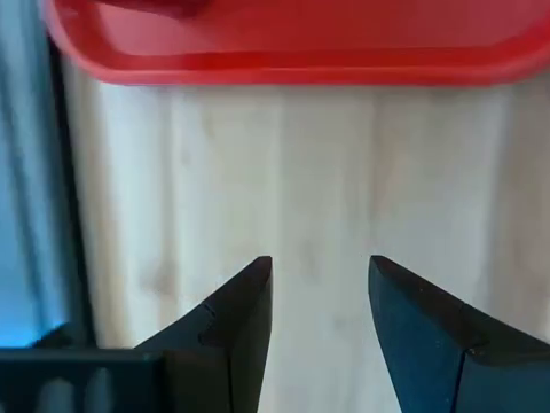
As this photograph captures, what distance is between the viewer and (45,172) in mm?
323

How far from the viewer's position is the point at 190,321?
2.62 inches

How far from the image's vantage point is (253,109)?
257 mm

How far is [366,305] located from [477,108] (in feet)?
0.477

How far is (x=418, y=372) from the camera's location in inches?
2.88

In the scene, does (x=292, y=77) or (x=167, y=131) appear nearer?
(x=292, y=77)

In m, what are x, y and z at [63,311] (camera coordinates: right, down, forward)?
(-0.203, 0.101, 0.362)

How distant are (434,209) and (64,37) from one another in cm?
28.3

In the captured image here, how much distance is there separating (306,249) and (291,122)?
3.52 inches

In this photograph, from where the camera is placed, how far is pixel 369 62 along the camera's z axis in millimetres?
208

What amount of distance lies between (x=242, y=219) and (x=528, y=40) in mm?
205

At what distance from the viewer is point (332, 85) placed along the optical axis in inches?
9.18

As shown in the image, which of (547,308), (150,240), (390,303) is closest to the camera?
(390,303)

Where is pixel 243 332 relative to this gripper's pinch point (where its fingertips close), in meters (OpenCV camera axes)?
(-0.021, 0.002, -0.043)

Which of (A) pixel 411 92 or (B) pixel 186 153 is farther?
(B) pixel 186 153

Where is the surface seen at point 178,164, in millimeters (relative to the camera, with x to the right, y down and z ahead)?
(-74, -32, 289)

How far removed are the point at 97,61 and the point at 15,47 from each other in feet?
0.307

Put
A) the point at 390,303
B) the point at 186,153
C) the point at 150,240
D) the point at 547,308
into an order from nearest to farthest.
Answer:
1. the point at 390,303
2. the point at 547,308
3. the point at 186,153
4. the point at 150,240

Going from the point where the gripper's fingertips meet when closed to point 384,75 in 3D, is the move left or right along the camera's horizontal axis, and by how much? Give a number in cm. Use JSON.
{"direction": "right", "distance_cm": 4.5}

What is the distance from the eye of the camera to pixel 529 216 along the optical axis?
208 mm

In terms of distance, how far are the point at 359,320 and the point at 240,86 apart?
18.5 cm

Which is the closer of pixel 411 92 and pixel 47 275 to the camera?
pixel 411 92

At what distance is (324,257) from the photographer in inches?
10.30

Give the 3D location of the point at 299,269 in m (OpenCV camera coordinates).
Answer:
(0.018, 0.046, 0.271)

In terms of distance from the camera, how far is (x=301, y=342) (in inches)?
11.22

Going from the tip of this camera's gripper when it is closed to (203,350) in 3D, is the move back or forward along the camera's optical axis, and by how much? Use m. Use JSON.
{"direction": "back", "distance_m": 0.052}

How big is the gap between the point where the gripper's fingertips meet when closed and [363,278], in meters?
0.156
